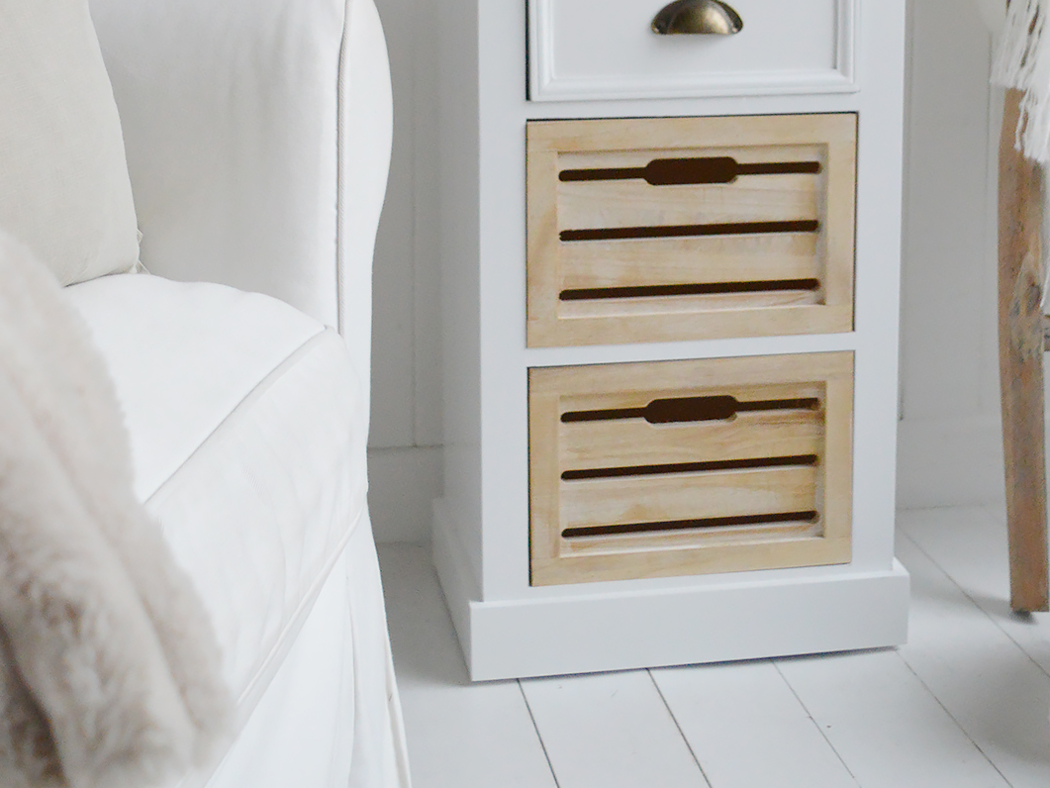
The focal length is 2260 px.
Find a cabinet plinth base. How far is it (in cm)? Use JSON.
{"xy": [667, 618], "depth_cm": 191.4}
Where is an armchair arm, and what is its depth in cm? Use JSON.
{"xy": [252, 125], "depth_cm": 155.4}
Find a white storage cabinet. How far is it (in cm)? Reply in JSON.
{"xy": [669, 269], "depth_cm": 189.6}
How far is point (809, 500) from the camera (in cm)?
194.4
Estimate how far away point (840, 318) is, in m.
1.93
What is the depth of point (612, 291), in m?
1.90
